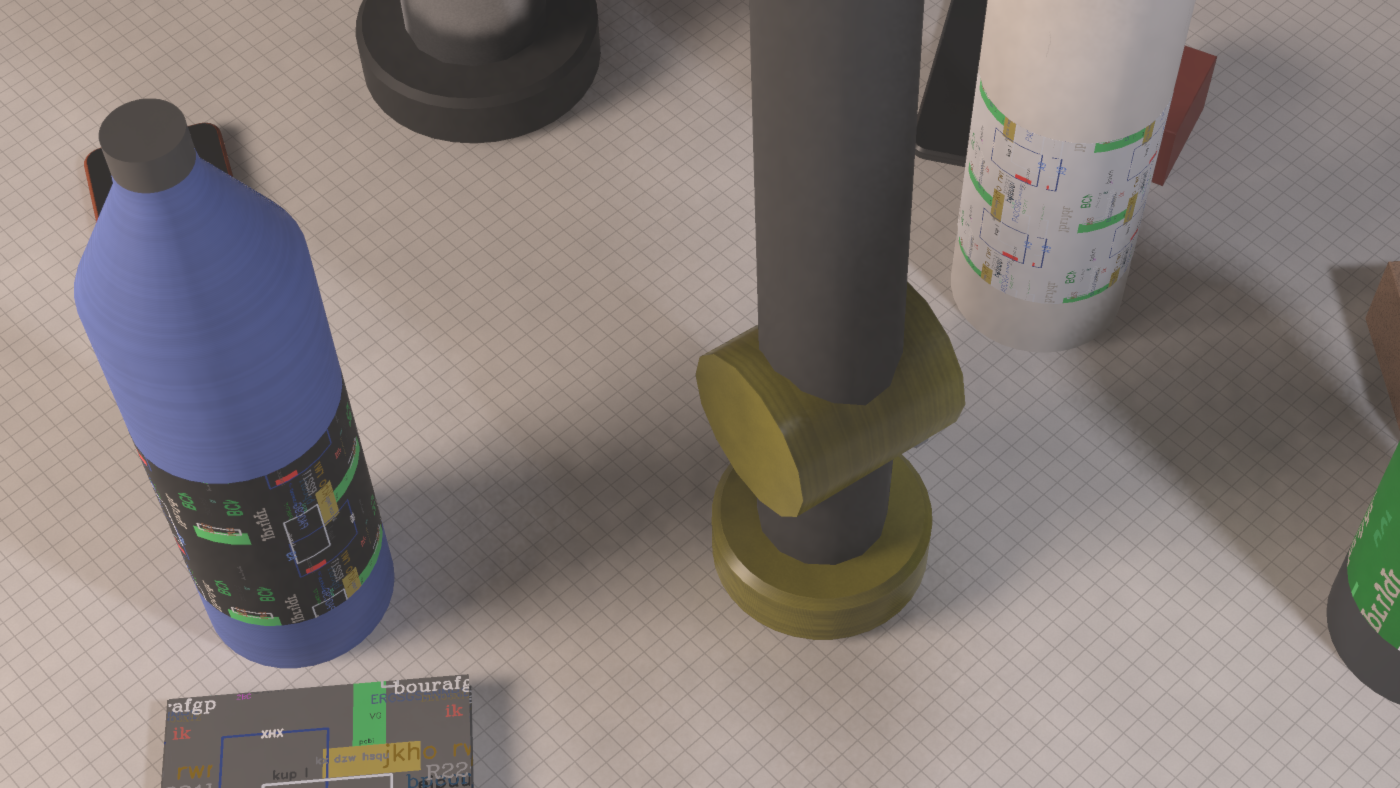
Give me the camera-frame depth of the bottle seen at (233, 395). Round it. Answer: 30 in
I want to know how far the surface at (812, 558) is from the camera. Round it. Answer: 36 in
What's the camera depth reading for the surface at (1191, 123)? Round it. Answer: 43 in
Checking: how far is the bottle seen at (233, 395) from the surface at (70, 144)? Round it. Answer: 17 in
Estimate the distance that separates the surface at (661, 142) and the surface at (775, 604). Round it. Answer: 12 in
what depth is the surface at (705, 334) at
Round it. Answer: 41 in
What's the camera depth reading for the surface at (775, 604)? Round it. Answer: 36 in
